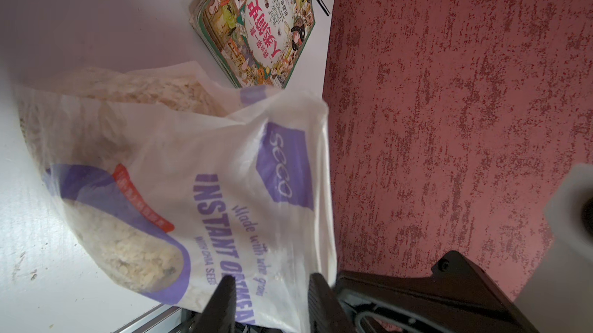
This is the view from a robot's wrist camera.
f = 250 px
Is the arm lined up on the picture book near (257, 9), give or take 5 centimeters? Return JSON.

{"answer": false}

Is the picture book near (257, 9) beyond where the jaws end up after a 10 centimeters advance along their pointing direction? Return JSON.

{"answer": true}

